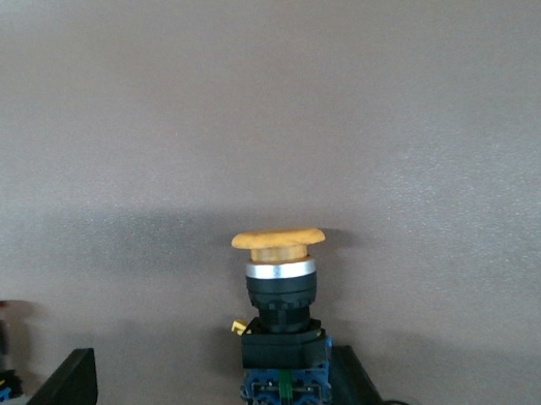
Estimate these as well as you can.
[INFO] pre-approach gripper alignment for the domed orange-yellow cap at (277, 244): right 0.025 m and up 0.047 m
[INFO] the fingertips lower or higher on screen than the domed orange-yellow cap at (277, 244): lower
